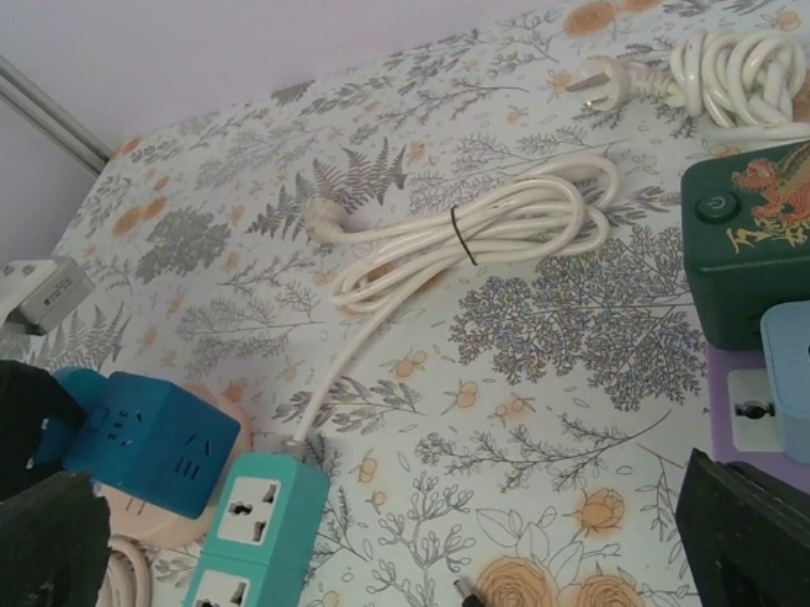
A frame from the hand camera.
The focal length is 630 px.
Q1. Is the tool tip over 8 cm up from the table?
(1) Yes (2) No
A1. 1

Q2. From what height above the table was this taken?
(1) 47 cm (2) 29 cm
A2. 2

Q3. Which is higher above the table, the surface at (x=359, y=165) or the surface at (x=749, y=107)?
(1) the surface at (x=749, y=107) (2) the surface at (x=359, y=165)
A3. 1

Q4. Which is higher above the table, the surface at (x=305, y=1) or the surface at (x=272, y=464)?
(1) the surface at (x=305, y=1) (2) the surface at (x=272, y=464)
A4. 1

